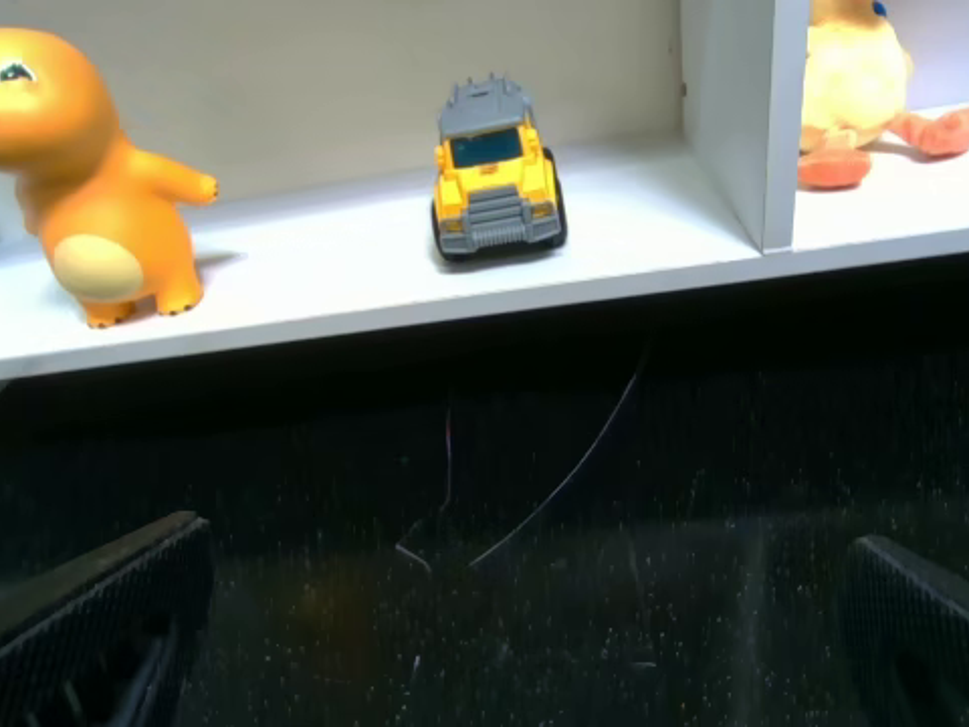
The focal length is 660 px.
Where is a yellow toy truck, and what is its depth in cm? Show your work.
Position in the image: (497, 172)
Opposite edges: (437, 172), (554, 158)
Span in the image = √((554 − 437)² + (172 − 158)²) = 118 px
Physical span ≈ 5.7 cm
Distance = focal length × physical span ÷ span in the image = 660 × 5.7 ÷ 118 = 31.9 cm
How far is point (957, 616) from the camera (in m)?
0.073
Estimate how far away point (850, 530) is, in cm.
26.7
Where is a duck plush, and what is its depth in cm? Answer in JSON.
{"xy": [860, 81], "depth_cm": 32.2}
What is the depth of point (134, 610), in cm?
8.0
